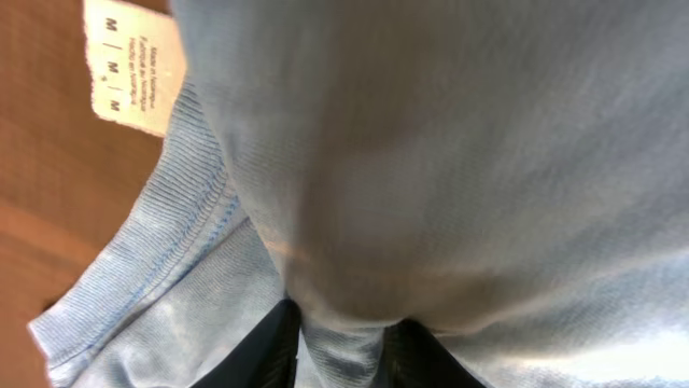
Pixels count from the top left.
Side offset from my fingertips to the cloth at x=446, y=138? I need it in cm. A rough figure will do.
My estimate is 2 centimetres right.
